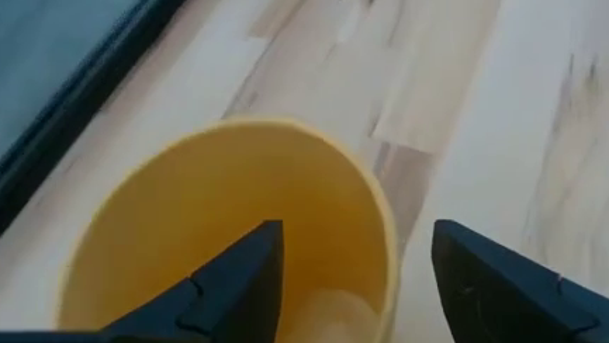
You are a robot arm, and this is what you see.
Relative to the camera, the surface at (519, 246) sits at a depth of 8 in.
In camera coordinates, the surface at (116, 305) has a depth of 4 in.
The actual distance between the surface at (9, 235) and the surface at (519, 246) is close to 11 in.
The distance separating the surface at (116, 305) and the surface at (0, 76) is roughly 95 in.
